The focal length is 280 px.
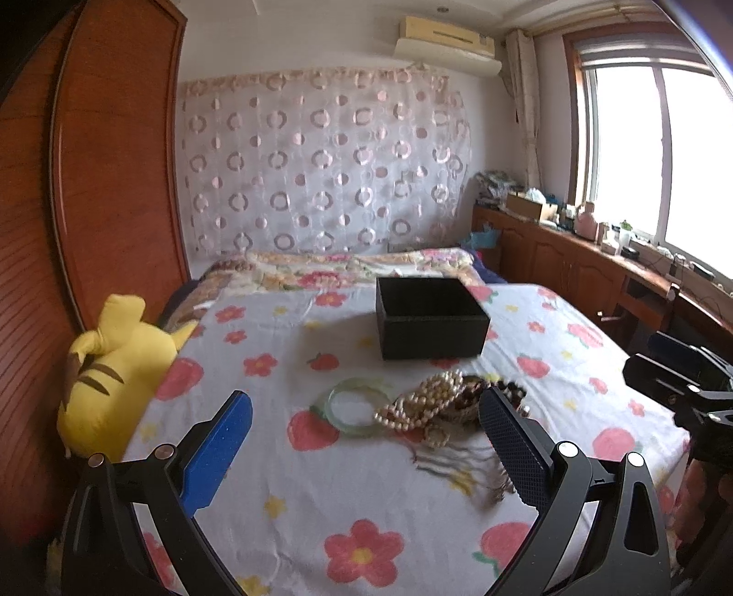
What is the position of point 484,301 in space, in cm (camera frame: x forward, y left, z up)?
(46.2, -20.5, 1.8)

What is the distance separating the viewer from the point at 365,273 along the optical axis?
4.181 ft

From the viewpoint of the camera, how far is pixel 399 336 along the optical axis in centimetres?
30.6

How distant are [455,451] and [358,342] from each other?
185mm

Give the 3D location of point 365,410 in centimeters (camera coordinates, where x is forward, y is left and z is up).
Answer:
(25.8, 0.1, -9.3)

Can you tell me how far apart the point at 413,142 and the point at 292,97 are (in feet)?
3.14

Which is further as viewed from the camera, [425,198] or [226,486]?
[425,198]

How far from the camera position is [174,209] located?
0.97 meters

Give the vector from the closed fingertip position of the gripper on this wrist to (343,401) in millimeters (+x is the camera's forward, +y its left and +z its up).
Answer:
(137, 22, -53)

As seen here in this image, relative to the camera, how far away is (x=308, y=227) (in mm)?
2025

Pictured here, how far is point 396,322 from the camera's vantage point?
29.6 cm

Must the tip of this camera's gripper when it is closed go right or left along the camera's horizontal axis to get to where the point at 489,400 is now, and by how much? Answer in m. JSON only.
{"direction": "right", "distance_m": 0.048}

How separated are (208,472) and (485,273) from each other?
54.85 inches

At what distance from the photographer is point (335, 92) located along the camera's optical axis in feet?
5.12

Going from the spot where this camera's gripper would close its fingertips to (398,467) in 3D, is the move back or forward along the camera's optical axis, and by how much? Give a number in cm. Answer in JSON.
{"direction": "forward", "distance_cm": 7.1}

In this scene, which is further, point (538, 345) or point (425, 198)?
point (425, 198)

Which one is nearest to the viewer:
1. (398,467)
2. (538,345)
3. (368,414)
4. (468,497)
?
(468,497)

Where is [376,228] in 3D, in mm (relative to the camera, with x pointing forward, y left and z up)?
(2123, -82, 652)

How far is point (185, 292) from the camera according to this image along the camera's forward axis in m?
1.02

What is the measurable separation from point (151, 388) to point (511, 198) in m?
2.16

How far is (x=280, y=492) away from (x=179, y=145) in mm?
2328

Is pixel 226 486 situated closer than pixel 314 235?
Yes

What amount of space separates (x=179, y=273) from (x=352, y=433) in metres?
1.22

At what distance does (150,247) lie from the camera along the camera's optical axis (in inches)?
32.13

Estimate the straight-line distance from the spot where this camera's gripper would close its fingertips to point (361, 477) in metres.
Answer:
0.11

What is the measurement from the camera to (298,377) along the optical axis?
296 millimetres

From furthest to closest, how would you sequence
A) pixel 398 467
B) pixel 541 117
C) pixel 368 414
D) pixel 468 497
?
pixel 541 117 → pixel 368 414 → pixel 398 467 → pixel 468 497
